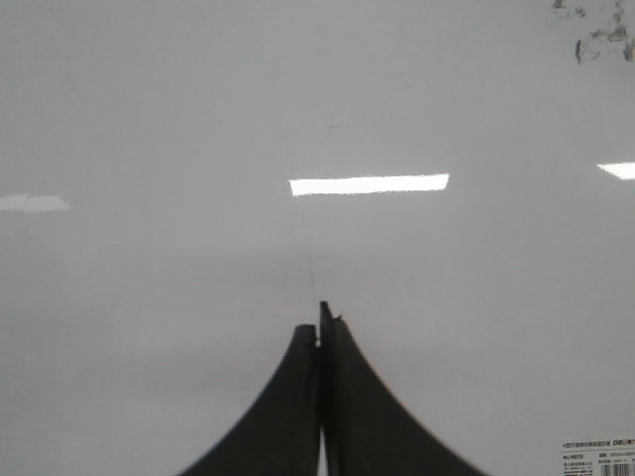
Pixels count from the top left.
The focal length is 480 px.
est. distance the spot at pixel (480, 246) to the spot at pixel (314, 423) (cm): 23
viewer distance to the spot at pixel (457, 414) (cm): 28
larger camera distance the spot at pixel (123, 45) or the spot at pixel (314, 423): spot at pixel (123, 45)
camera-to-spot at pixel (421, 207) distance (cm): 29
the spot at pixel (407, 265) → the spot at pixel (457, 414) length (cm): 9
sensor-to-spot at pixel (407, 265) distance (cm): 29
